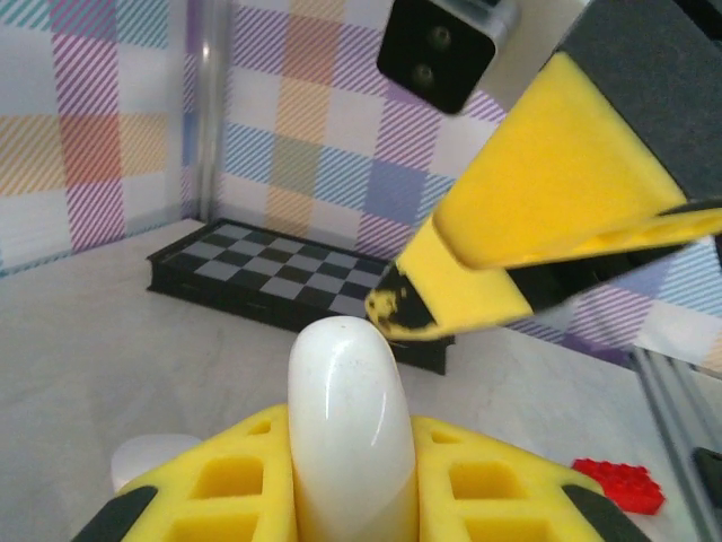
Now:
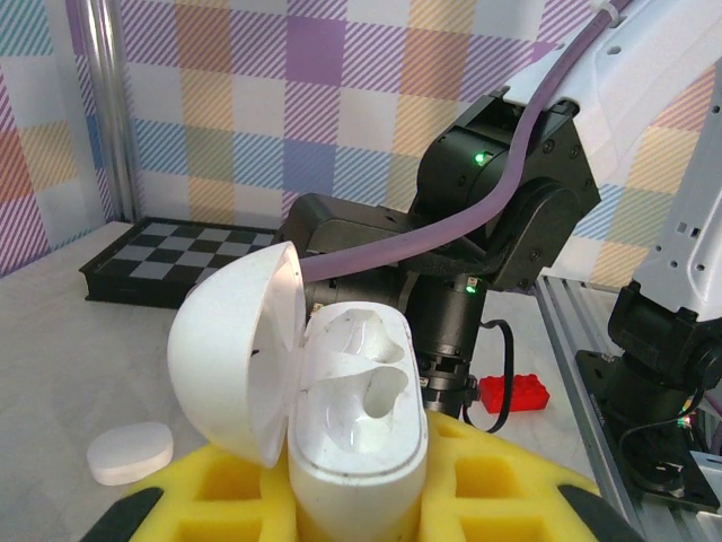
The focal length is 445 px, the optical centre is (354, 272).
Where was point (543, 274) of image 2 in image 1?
[641, 347]
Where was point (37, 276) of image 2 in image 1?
[106, 258]
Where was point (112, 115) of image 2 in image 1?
[208, 115]
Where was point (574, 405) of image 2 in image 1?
[696, 521]
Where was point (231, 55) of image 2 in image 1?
[334, 69]
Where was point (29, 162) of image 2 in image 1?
[123, 147]
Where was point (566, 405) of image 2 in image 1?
[684, 517]
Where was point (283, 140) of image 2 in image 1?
[372, 160]
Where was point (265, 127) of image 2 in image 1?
[356, 144]
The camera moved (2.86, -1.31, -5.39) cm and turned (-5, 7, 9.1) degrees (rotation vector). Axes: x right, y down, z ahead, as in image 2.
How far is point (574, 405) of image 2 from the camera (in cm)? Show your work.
Match in image 1: (696, 521)
Lens distortion: small
Without the rotation = (696, 521) rotated by (5, -7, -9.1) degrees = (634, 409)
Shift in x = 634 - 574 = 60 px
Pixels from centre = 634 - 354 = 280 px
Depth = (focal length · move right - pixels from centre · move ahead) / shift = (445 · 2.86 - 280 · (-5.39)) / 60 = (1272.7 - (-1509.2)) / 60 = 2781.9 / 60 = 46.4 cm
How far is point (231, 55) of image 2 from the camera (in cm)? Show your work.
Match in image 1: (334, 69)
Lens distortion: small
Without the rotation = (334, 69) rotated by (5, -7, -9.1) degrees = (240, 27)
Shift in y = 27 - 55 = -28 px
Pixels from centre = 27 - 272 = -245 px
Depth = (focal length · move down - pixels from centre · move ahead) / shift = (445 · (-1.31) - (-245) · (-5.39)) / (-28) = (-582.95 - 1320.55) / (-28) = -1903.5 / (-28) = 68.0 cm
